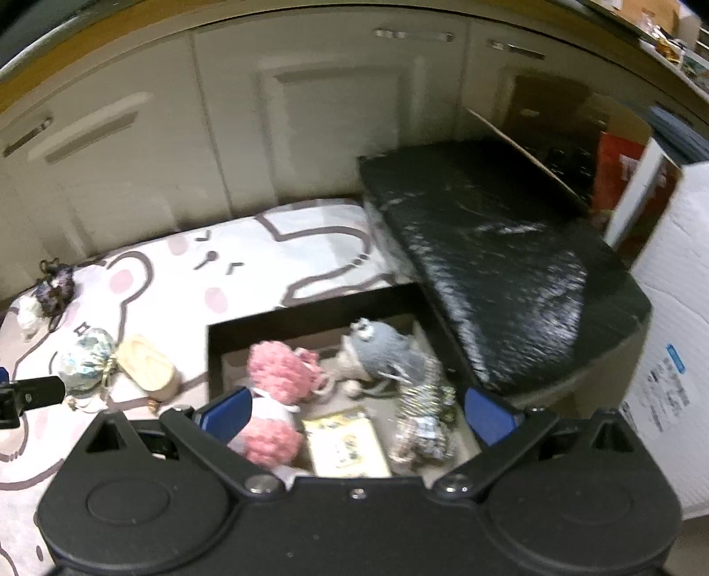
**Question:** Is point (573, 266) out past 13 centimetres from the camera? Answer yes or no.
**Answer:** Yes

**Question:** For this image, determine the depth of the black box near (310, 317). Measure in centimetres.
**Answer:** 29.6 centimetres

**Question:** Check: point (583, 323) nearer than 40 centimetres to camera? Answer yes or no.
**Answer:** Yes

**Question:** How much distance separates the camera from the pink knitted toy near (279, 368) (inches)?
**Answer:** 10.1 inches

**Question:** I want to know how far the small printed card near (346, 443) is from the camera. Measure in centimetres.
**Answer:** 24.3 centimetres

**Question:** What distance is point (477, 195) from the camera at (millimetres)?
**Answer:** 355 millimetres

